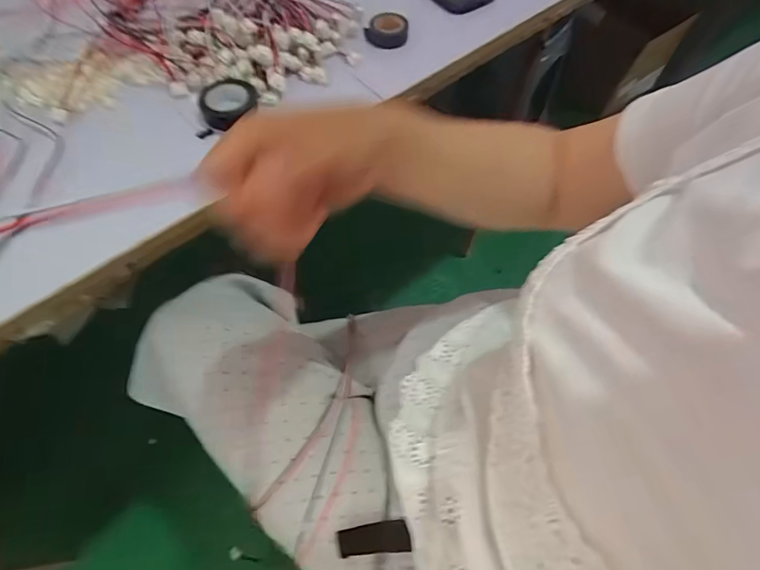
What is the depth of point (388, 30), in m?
0.553
